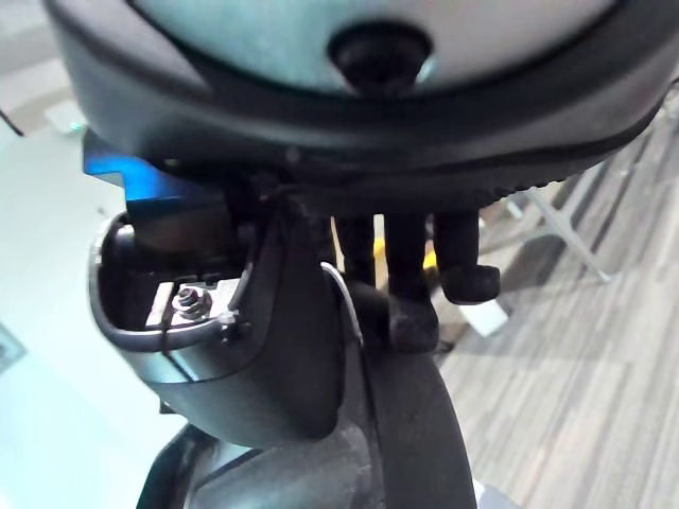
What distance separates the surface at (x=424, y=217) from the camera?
~11.6 centimetres.

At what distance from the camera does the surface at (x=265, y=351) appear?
~5.9 centimetres.

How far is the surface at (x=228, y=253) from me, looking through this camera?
~6.1 centimetres.

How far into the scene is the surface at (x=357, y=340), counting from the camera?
~9.3 centimetres.

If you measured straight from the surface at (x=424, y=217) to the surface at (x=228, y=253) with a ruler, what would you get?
~7.6 centimetres.

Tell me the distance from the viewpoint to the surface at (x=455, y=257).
~12.8 centimetres.

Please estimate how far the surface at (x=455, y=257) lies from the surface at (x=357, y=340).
~5.9 centimetres.

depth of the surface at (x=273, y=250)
~6.1 centimetres.

